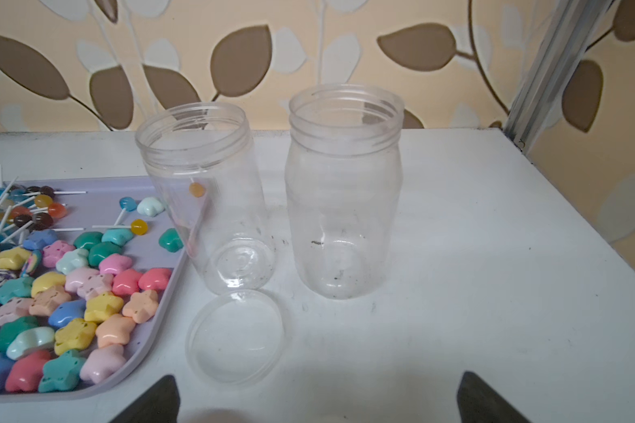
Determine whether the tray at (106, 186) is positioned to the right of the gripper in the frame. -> No
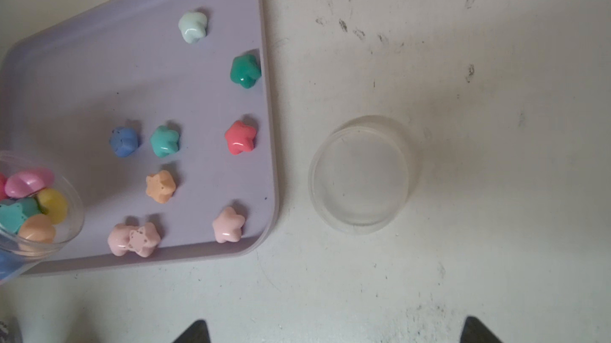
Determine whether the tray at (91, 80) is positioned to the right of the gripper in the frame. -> No
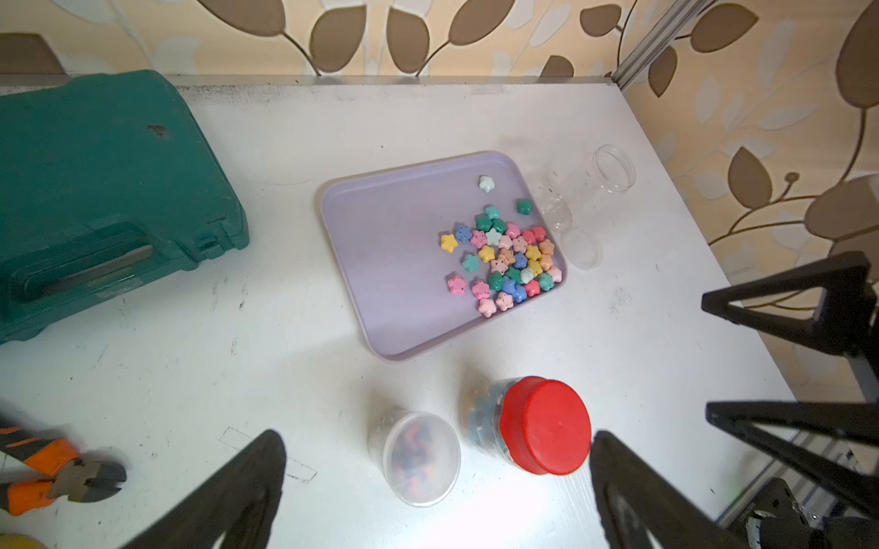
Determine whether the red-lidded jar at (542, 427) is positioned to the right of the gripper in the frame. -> Yes
